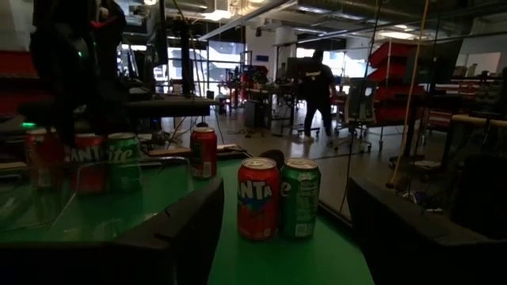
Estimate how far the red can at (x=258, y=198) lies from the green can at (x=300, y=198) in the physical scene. The distance is about 6.4 cm.
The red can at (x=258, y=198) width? It's about 6.4 cm across.
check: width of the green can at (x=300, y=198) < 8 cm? yes
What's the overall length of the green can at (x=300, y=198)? Around 12.7 cm long.
